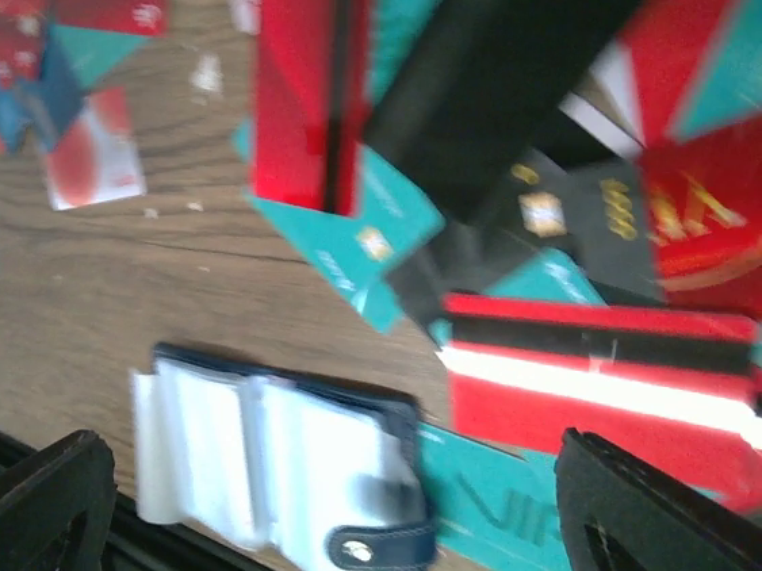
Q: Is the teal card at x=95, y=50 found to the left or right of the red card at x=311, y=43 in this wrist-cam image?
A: left
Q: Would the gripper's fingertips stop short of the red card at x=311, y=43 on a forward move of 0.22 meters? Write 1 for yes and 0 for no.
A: 0
